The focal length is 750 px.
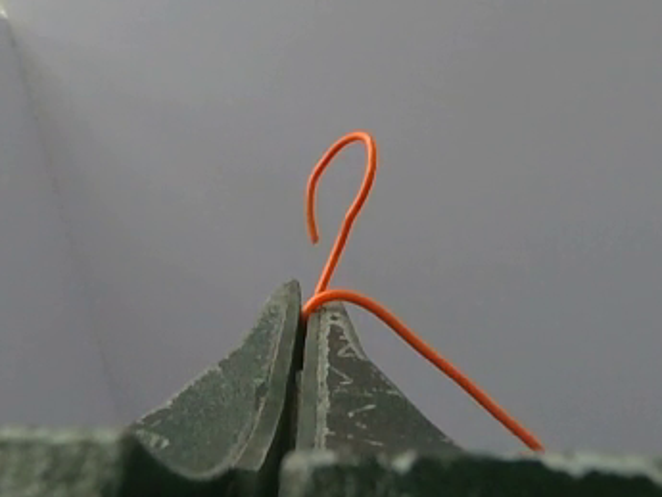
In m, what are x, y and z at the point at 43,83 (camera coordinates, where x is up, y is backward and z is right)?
(0.158, -0.711, -0.274)

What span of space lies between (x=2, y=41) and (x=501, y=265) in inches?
20.06

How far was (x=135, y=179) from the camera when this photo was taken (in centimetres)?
72.5

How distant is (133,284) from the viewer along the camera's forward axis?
75.6 centimetres

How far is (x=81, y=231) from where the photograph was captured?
748 mm

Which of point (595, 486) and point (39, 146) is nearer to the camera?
point (595, 486)

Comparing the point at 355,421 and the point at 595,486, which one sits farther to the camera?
the point at 355,421

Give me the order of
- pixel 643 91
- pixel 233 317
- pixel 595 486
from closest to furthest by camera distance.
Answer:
pixel 595 486 < pixel 643 91 < pixel 233 317

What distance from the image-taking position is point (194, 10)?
2.199ft

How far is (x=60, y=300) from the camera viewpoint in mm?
716

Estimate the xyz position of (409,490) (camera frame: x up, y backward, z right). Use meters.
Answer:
(-0.011, -0.033, 0.003)

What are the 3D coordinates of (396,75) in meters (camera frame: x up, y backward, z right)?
(0.154, -0.662, 0.058)

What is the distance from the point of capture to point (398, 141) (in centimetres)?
67.8

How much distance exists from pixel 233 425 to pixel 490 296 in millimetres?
647

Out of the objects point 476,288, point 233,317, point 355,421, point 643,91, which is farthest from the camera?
point 233,317

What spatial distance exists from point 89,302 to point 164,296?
7.7 centimetres

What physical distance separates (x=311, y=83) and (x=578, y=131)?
0.790 ft

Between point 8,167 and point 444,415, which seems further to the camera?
point 444,415

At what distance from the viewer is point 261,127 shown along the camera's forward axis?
692 mm

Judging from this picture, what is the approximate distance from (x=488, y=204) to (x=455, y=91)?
0.352 feet

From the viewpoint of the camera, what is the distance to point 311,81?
0.674 metres

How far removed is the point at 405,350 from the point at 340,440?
2.199ft

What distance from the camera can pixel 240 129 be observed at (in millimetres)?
696
